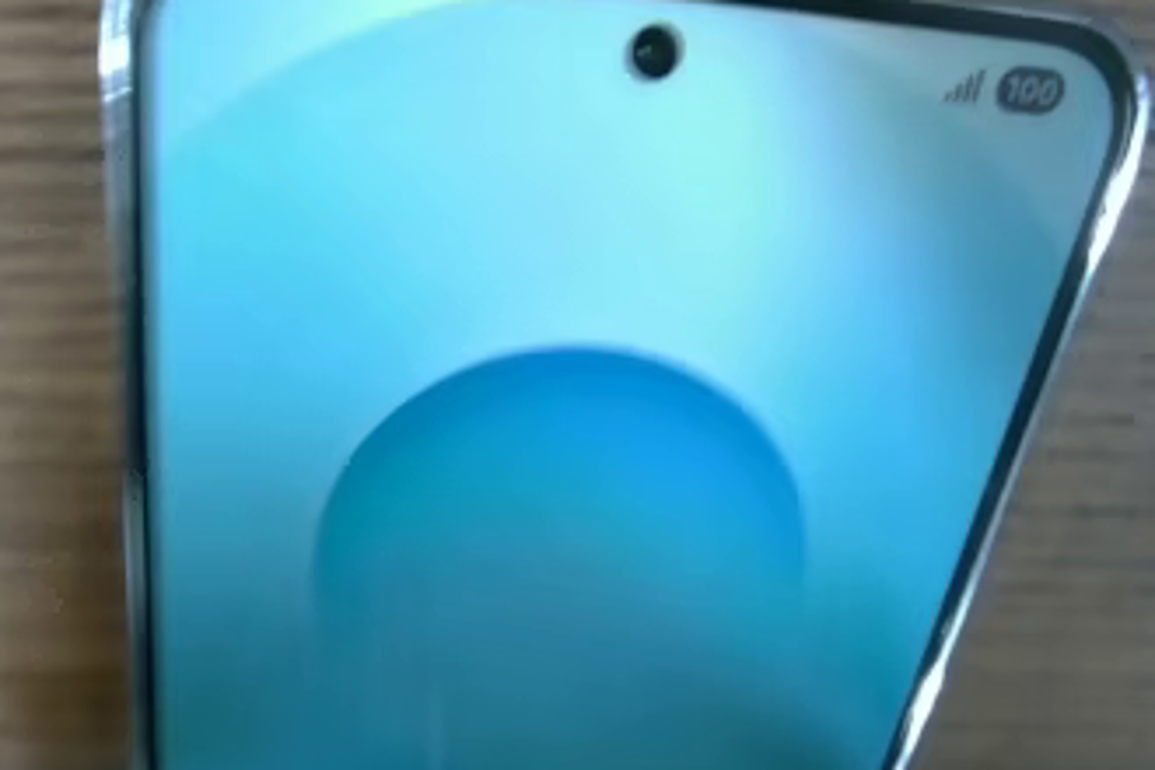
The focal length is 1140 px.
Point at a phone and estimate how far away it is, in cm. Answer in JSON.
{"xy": [614, 236], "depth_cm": 8.3}
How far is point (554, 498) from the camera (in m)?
0.09
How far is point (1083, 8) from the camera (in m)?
0.09
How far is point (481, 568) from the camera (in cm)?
9.5
